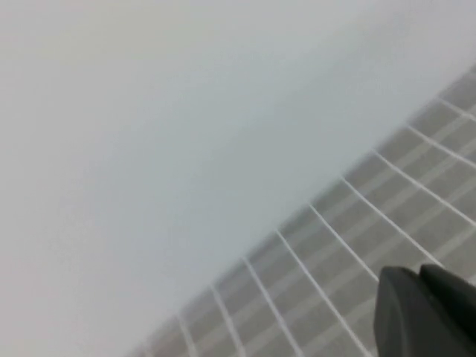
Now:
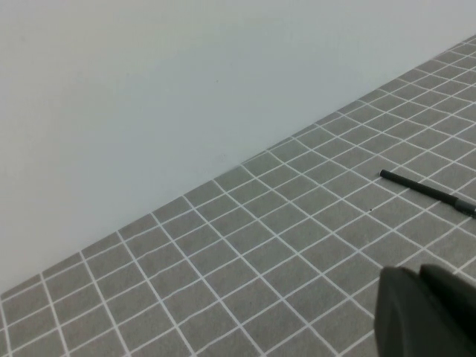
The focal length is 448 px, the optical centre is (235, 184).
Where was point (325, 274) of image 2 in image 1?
out of view
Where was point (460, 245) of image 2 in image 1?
out of view
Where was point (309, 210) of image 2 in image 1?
out of view
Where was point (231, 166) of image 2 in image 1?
[399, 131]
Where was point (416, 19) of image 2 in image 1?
out of view
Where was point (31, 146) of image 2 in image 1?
[175, 160]
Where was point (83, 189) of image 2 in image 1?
[235, 191]
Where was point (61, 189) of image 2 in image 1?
[213, 196]
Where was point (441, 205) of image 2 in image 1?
out of view
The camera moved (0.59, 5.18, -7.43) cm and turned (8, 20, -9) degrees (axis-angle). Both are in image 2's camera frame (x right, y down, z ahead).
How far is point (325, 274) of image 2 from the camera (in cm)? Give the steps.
Match in image 1: out of view, so can't triangulate
Estimated depth: about 41.9 cm
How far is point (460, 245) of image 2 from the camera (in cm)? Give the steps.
Match in image 1: out of view, so can't triangulate
Estimated depth: about 41.8 cm
